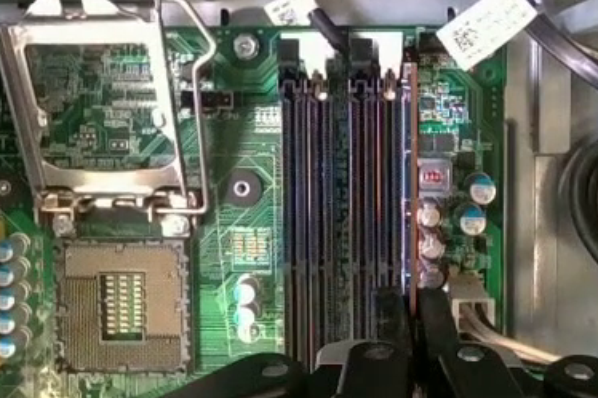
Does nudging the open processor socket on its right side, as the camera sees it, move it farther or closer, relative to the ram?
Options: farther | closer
farther

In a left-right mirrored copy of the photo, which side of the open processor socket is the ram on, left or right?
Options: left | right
left

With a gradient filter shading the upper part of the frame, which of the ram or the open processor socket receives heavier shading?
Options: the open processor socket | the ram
the ram

